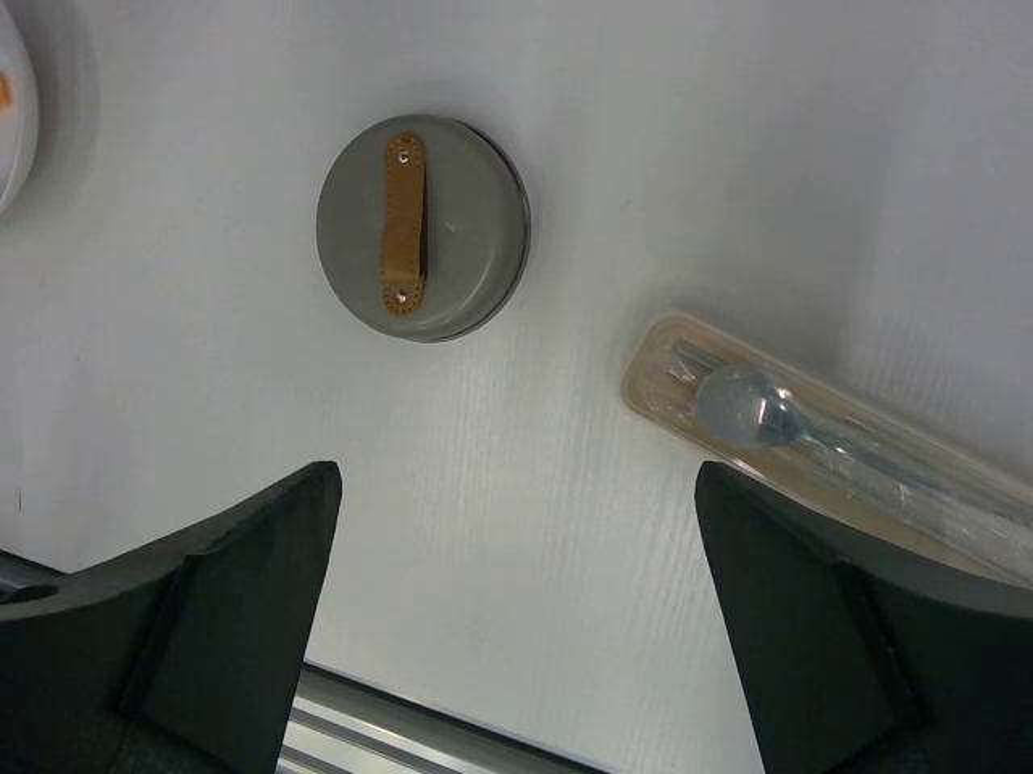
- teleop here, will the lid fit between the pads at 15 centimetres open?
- Yep
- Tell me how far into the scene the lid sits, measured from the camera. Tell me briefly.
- About 28.7 centimetres.
